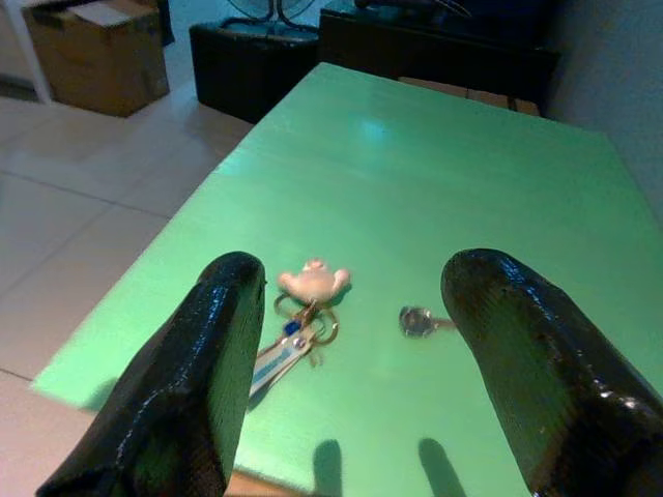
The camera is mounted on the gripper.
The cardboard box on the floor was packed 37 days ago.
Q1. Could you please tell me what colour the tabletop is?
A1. Green

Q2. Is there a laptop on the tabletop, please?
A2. No, there is no laptop on the tabletop.

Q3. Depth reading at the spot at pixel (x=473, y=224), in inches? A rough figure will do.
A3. 16

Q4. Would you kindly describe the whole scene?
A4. Two dark gripper fingers reach over a mostly empty table, where a keyring with a small pale charm lies near a small shiny metal object. Behind the table are a cardboard box on a tiled floor, a fan and some dark furniture.

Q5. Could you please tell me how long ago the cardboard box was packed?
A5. 37 days ago

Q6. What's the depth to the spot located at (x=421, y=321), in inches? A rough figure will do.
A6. 12

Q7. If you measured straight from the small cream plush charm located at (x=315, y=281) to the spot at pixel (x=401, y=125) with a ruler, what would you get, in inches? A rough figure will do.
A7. 13

